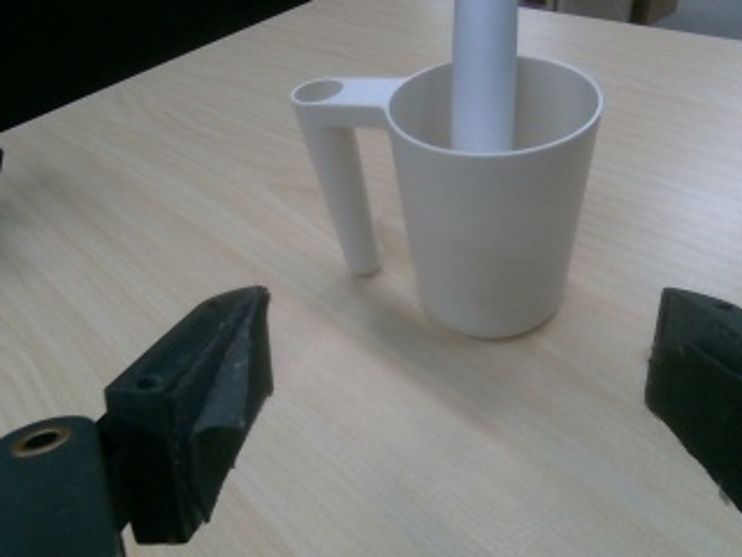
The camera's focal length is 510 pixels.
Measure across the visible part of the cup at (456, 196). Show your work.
Physical span ≈ 11.2 cm
Endpoints: (444, 66), (470, 332)
Apparent span = √((470 − 444)² + (332 − 66)²) = 267 px
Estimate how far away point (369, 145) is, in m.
0.355
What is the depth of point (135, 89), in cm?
47.0
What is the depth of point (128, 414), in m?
0.063
